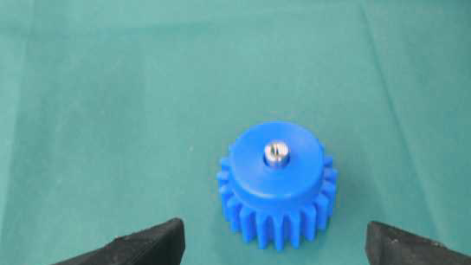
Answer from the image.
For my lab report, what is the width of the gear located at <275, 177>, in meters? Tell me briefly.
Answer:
The real width of the gear located at <275, 177> is roughly 0.062 m.
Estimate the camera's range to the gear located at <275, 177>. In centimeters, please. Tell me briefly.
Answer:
In this image, the depth of the gear located at <275, 177> is roughly 28.4 cm.
